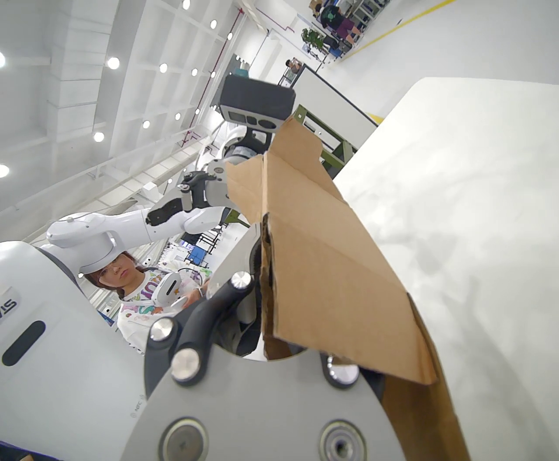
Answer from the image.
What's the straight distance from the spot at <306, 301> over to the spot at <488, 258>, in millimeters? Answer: 224
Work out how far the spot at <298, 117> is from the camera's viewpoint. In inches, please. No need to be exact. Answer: 36
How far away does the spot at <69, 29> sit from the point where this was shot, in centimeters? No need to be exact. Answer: 279
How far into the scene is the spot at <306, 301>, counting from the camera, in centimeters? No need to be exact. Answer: 7
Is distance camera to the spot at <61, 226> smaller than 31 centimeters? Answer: No.
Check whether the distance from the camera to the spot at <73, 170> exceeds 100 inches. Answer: Yes.
